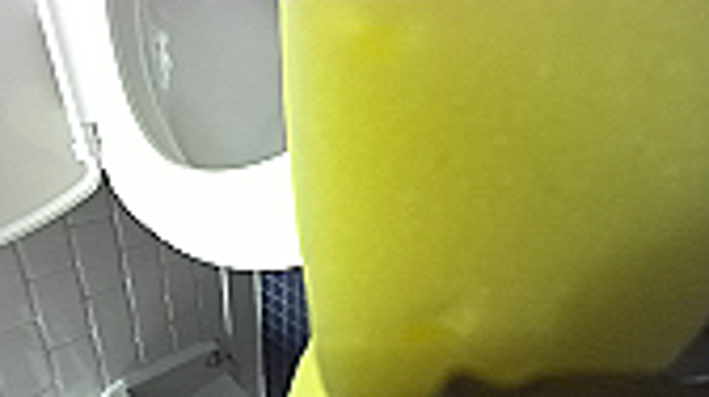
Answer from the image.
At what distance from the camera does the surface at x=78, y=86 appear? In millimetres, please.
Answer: 392 mm
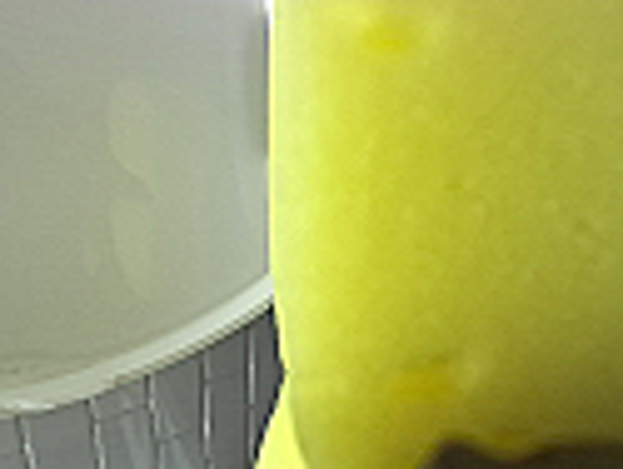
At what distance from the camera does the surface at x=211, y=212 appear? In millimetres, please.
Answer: 306 mm
